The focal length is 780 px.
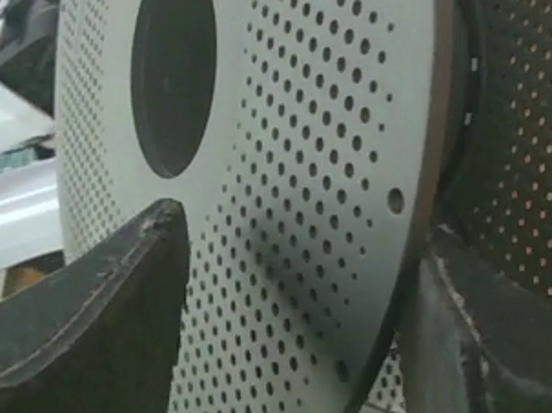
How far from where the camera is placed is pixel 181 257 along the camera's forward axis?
5.85 inches

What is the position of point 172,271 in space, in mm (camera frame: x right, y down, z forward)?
(-18, 11, 141)

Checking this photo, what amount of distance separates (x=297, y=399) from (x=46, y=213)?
1.376 feet

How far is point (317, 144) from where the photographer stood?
13.4 cm

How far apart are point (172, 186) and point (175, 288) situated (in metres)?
0.054

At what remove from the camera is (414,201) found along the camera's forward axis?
0.112m

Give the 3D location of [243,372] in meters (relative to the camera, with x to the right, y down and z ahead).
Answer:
(-0.006, 0.033, 0.163)

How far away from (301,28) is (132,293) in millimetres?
55

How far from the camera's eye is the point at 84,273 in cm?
10.8

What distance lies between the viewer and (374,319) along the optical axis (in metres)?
0.122

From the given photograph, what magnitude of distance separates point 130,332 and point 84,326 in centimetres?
2.0

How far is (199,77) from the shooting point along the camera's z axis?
0.203m

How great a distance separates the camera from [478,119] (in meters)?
0.181

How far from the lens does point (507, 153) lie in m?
0.175

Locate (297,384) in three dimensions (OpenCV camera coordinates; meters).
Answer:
(0.004, 0.031, 0.143)

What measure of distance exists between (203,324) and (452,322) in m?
0.098

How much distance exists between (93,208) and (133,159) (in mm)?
38

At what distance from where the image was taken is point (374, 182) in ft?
0.393
